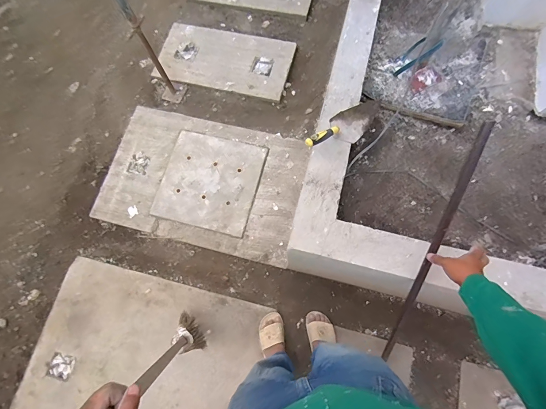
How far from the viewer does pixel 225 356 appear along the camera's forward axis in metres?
1.412

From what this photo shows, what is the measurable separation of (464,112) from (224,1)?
5.233 feet

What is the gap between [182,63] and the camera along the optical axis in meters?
1.798

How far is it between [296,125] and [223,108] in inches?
16.42

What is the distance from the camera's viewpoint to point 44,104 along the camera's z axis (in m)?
1.741

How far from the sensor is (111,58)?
179.9 cm

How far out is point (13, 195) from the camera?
155.3 cm

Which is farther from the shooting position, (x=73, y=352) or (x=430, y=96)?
(x=73, y=352)

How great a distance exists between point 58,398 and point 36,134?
130.7 cm

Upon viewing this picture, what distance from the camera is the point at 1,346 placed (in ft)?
4.623

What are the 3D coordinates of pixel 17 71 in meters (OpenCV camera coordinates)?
(-1.465, -0.761, 1.785)

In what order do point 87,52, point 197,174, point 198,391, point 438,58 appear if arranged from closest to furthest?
point 438,58, point 198,391, point 197,174, point 87,52

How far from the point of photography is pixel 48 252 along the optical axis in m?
1.525

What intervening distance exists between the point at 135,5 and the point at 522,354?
240.5 cm

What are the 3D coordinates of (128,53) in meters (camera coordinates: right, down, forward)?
(-0.833, -0.874, 1.804)

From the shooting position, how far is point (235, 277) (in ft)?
4.862

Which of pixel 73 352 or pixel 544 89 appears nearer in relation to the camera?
pixel 544 89

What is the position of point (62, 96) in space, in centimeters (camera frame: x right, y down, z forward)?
(-118.3, -60.6, 175.4)

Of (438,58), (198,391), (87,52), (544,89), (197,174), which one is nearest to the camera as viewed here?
(544,89)

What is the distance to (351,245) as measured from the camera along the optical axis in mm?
905

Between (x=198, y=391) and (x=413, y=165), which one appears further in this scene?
(x=198, y=391)

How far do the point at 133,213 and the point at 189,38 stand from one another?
108.2 centimetres

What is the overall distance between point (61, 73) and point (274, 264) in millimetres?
1614
